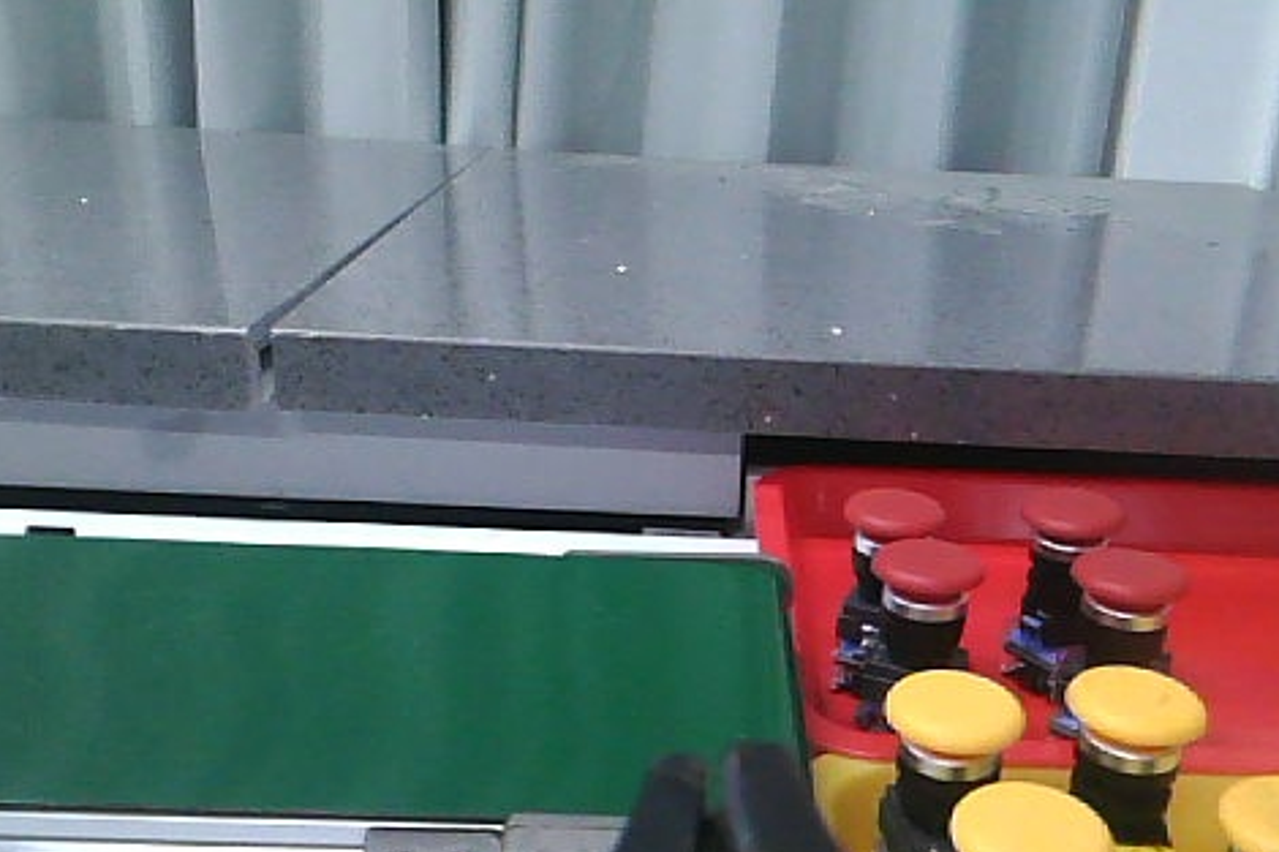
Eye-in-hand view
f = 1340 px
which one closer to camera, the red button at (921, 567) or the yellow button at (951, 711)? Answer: the yellow button
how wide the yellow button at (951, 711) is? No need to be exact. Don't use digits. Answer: four centimetres
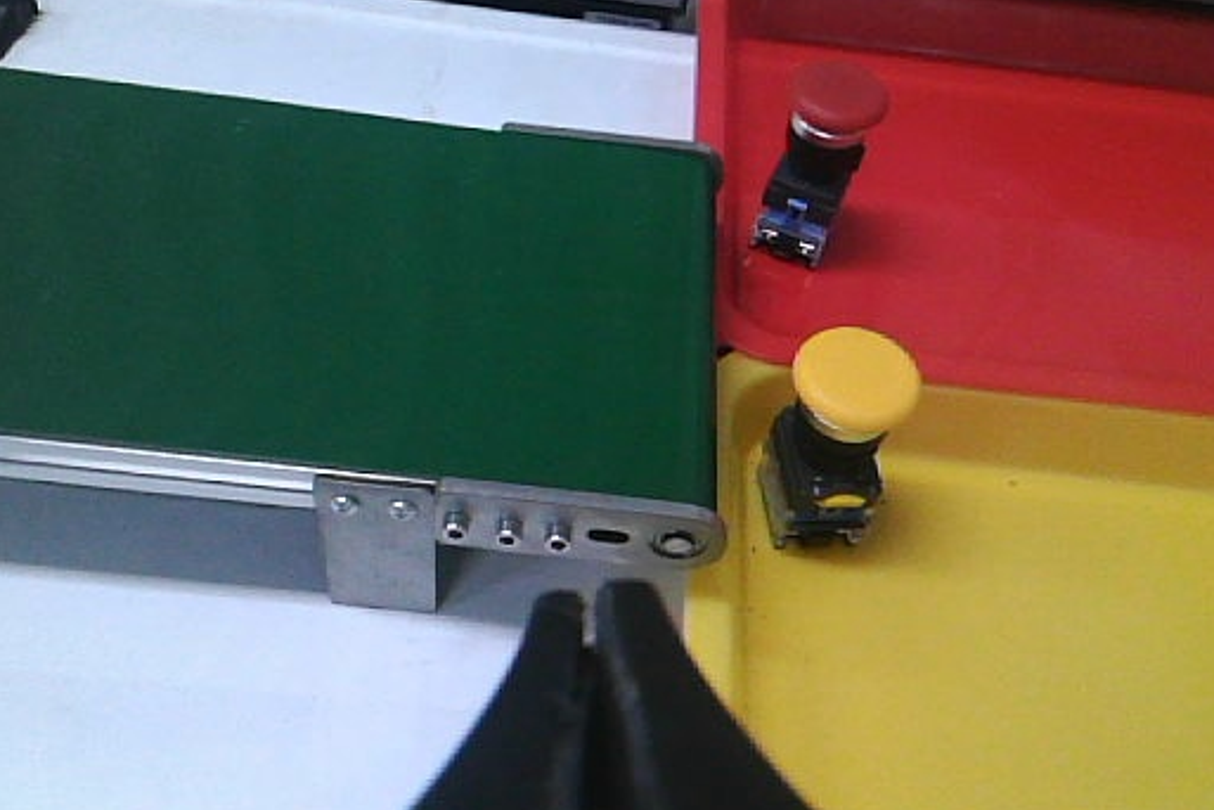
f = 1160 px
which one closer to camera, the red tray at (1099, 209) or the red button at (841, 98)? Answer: the red button
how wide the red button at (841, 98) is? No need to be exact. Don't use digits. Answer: four centimetres
